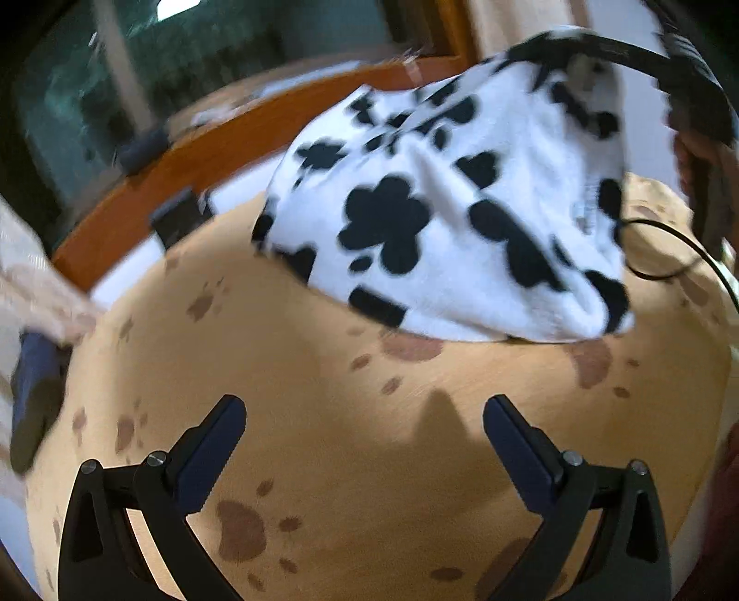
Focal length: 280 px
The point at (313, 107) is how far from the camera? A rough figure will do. 16 inches
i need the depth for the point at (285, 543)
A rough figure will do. 4 inches
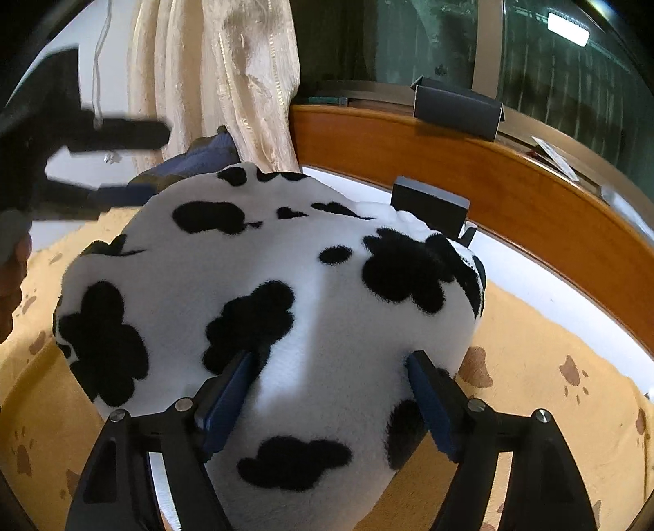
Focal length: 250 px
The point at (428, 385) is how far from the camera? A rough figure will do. 3 inches
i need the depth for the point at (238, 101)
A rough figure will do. 13 inches
